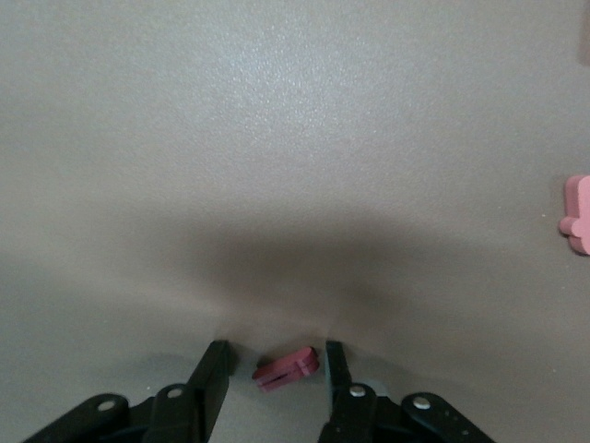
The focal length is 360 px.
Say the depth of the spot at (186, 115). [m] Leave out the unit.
0.138
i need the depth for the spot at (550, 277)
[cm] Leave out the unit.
14.7
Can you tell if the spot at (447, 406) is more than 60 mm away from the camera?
yes
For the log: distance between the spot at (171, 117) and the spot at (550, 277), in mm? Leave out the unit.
167
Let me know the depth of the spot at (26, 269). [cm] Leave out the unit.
14.9
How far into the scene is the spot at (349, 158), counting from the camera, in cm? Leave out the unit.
14.0
